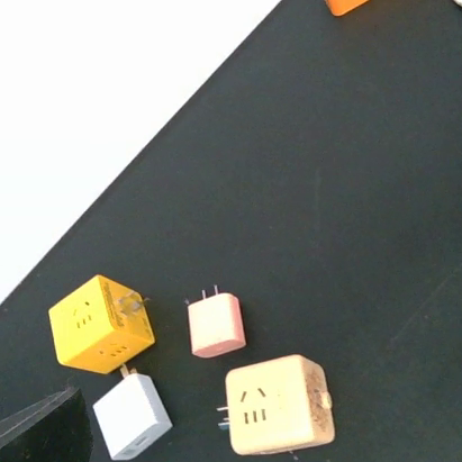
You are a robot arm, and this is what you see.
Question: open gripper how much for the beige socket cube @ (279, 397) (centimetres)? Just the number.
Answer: 7.1

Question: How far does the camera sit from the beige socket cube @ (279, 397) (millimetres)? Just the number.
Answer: 288

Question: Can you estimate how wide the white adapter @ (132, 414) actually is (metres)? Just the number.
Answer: 0.052

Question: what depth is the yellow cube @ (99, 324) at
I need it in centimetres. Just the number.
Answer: 36.7

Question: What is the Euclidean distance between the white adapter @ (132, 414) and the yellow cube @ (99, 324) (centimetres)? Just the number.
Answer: 7.9

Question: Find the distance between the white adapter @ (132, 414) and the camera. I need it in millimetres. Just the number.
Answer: 360

